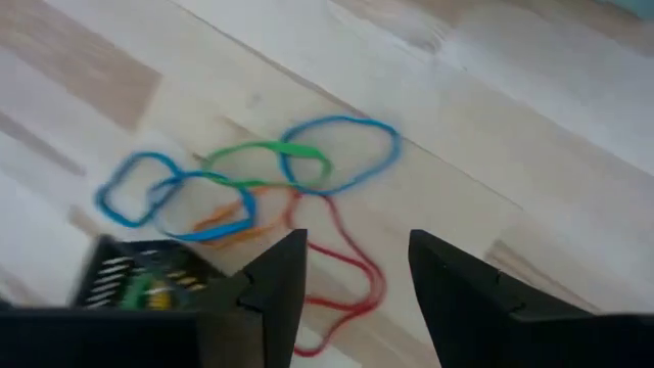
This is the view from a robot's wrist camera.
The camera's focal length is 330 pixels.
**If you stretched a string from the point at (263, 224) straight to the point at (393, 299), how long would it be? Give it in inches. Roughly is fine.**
4

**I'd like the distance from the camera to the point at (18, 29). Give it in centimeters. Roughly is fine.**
24

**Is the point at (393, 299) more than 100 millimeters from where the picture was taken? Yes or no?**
Yes

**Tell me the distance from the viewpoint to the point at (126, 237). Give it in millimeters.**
237

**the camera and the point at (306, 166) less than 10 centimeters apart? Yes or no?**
No

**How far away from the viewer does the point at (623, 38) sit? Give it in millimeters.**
156

